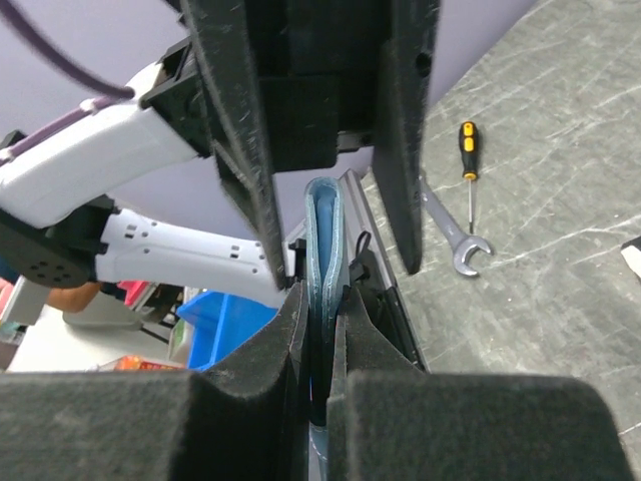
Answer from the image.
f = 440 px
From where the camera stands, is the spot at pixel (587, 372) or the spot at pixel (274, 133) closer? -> the spot at pixel (274, 133)
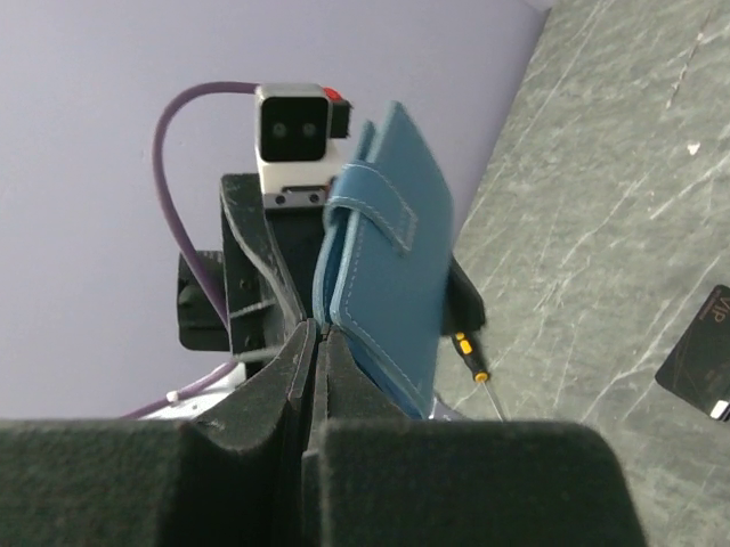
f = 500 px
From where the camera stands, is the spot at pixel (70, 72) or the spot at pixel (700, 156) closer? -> the spot at pixel (700, 156)
